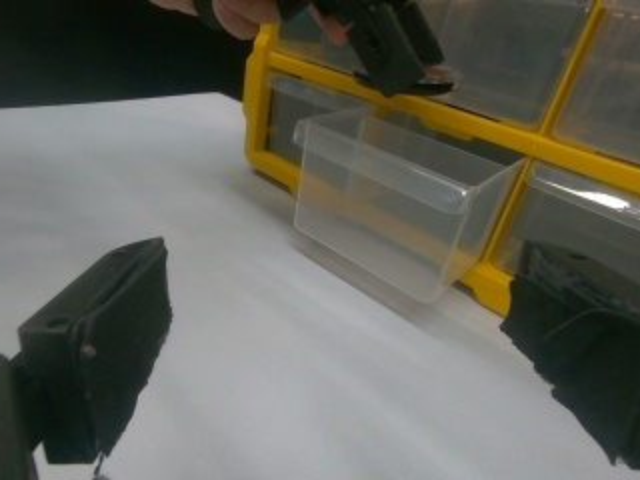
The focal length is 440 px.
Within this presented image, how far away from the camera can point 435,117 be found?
0.308 metres

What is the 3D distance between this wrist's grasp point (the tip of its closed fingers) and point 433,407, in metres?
0.155

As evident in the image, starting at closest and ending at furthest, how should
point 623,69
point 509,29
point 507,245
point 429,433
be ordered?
point 429,433
point 623,69
point 509,29
point 507,245

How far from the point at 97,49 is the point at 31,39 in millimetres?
76

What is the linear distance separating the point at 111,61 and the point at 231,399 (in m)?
0.530

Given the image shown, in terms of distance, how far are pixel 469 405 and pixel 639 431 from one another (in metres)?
0.182

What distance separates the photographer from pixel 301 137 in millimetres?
277

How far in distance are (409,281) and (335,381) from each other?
81 mm

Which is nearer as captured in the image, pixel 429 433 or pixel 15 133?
pixel 429 433

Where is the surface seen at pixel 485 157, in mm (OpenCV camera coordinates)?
(110, -55, 296)

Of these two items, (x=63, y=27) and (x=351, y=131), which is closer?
(x=351, y=131)

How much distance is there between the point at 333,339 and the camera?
0.861 ft

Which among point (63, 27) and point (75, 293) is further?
point (63, 27)

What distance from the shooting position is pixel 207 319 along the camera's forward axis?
258 mm

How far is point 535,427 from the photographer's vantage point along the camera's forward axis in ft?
0.762

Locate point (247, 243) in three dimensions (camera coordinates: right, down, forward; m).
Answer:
(-0.057, 0.002, 0.336)

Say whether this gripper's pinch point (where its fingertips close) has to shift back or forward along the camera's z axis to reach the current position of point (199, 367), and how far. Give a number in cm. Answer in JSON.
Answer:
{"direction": "forward", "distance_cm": 11.3}

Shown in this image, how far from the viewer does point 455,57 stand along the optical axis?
295mm

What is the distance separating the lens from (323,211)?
0.297 m

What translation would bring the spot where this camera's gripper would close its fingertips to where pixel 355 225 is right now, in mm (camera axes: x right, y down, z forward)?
(20, -16, 171)

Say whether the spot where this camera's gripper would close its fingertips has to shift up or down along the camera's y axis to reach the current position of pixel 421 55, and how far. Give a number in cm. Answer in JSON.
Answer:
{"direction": "up", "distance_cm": 12.1}

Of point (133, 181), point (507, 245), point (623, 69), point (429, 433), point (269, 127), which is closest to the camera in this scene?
point (429, 433)

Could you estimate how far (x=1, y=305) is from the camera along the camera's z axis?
0.237m

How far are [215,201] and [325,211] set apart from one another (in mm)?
135

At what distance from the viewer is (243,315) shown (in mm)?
267

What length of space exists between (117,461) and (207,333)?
8.4 cm

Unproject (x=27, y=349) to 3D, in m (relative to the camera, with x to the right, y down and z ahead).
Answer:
(-0.043, 0.016, 0.062)
